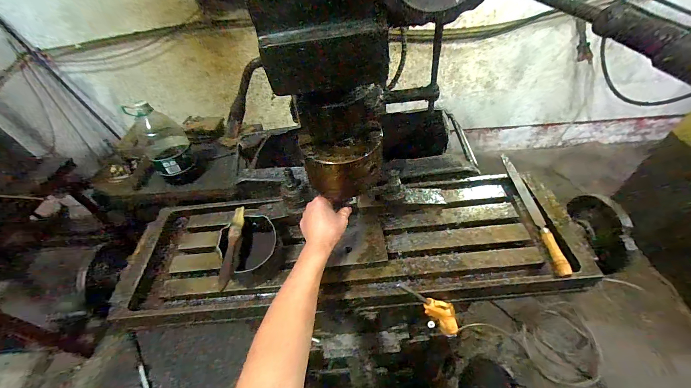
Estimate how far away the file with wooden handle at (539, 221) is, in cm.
53.7
